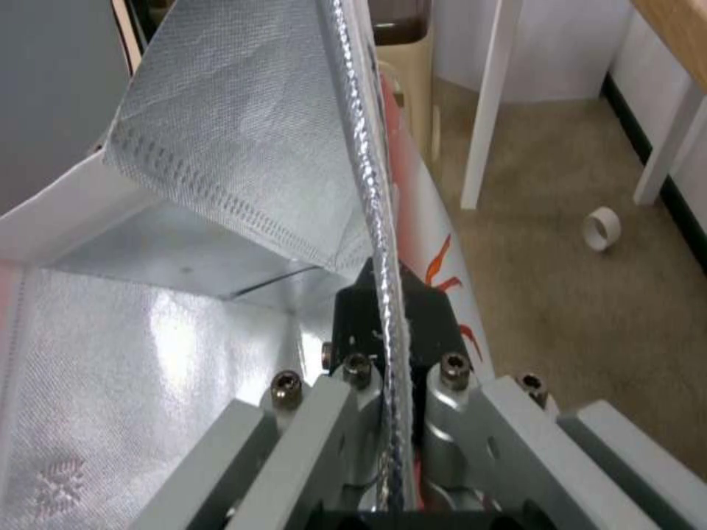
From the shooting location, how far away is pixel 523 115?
128.7cm

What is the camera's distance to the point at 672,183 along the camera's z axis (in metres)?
1.007

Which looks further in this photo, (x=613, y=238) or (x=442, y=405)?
(x=613, y=238)

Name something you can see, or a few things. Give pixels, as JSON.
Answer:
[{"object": "bag", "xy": [242, 168]}]

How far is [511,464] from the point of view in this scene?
0.241ft

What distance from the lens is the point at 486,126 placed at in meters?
0.944

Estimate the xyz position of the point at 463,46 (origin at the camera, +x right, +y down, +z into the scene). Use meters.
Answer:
(0.401, -0.616, 1.323)

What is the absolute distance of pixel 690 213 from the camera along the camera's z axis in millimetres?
952

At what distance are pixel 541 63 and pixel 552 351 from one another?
2.711 feet

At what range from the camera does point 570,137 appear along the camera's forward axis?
3.959 ft

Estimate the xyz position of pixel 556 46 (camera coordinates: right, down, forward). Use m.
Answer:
(0.688, -0.569, 1.222)

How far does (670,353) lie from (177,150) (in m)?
1.041

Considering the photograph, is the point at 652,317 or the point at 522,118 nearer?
the point at 652,317

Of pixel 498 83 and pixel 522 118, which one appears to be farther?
pixel 522 118

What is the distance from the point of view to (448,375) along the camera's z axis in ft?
0.305

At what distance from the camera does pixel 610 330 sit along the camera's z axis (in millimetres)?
849

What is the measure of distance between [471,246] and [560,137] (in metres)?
0.502

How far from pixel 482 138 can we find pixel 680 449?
0.659 metres
